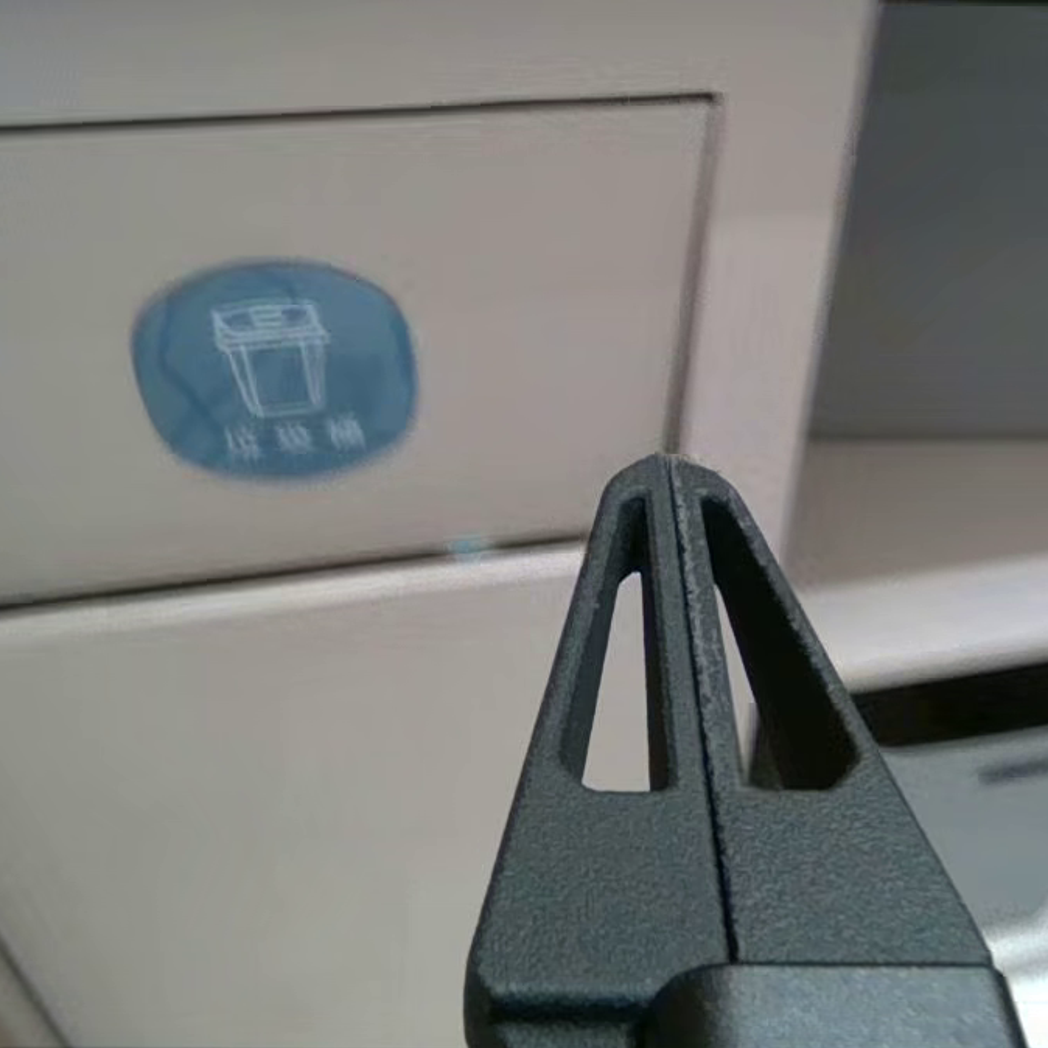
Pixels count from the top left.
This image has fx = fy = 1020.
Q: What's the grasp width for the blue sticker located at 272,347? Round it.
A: I'd put it at 10 cm.
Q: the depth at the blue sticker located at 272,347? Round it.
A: Somewhere near 37 cm.
